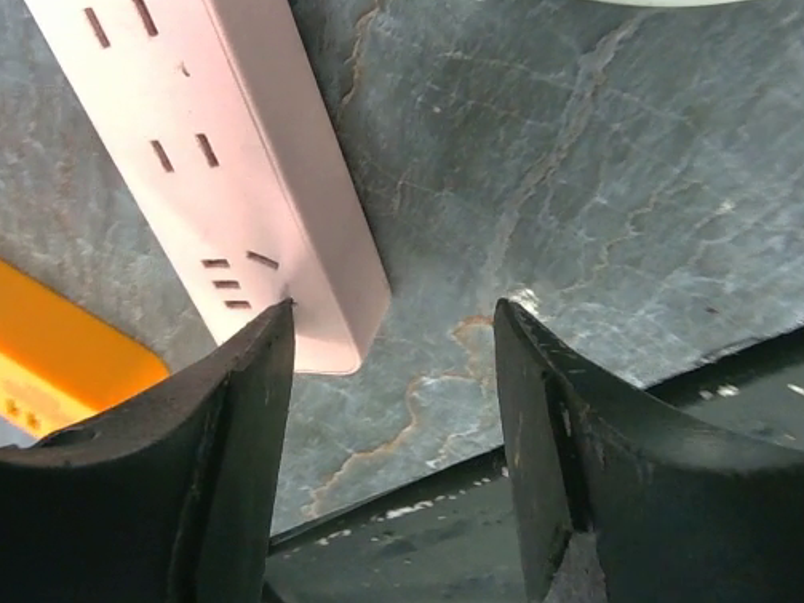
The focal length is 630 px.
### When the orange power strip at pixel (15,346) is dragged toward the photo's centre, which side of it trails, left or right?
Left.

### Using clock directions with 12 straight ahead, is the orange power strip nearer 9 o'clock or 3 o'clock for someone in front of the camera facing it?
3 o'clock.

